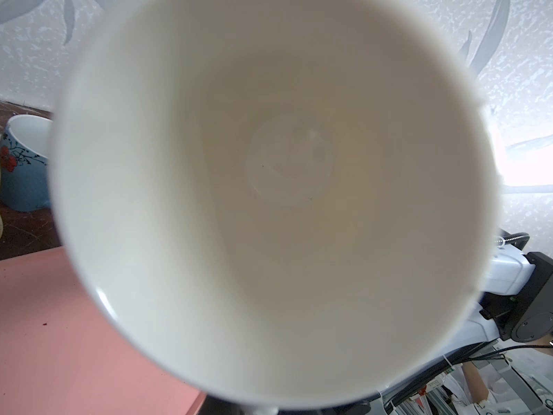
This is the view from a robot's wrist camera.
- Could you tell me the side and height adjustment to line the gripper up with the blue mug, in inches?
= left: 10.9, up: 1.0
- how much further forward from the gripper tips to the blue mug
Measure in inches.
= 8.3
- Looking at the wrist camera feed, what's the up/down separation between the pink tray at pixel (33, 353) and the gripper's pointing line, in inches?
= down: 5.5
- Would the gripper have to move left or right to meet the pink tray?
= left
